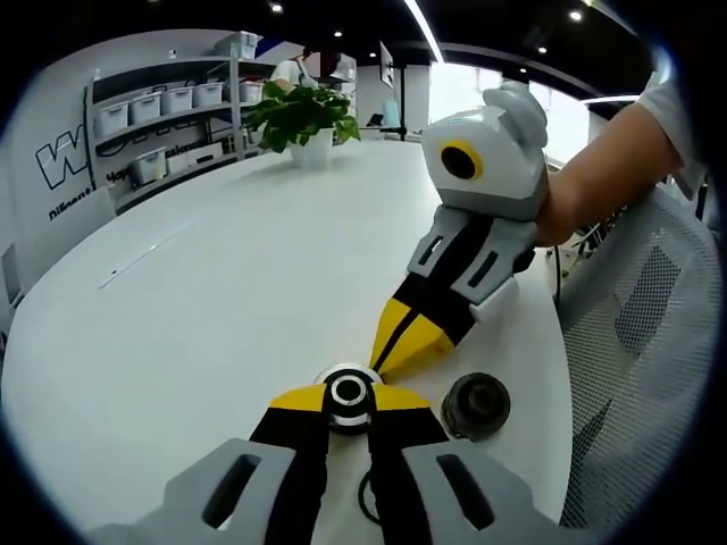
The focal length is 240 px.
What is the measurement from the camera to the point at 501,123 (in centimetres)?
9.4

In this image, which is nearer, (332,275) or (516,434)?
(516,434)

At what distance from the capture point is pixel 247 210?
0.405 meters

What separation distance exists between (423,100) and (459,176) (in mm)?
5764

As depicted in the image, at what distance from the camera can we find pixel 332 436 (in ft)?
0.381

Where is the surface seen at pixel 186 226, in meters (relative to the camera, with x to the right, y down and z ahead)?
(-0.327, -0.094, 0.365)

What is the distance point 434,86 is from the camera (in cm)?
389.5

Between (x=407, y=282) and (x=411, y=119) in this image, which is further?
(x=411, y=119)

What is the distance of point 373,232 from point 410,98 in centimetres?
570.2

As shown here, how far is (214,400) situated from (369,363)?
4.39 inches

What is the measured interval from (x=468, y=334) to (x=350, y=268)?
134 millimetres

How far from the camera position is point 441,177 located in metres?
0.140

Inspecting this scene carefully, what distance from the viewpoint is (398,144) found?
1351 mm

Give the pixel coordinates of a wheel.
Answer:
(347,390)

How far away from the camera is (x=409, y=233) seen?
12.46 inches

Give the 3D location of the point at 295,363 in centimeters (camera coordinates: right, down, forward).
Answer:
(-4.4, 6.2, 15.7)

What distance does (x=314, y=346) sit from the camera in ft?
0.557
